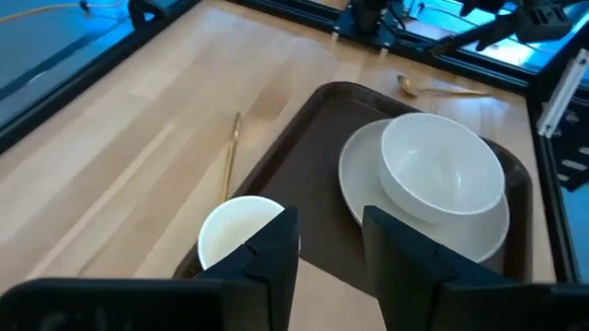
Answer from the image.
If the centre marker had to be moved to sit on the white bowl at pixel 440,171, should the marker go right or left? Right
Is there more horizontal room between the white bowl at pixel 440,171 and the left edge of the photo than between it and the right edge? Yes
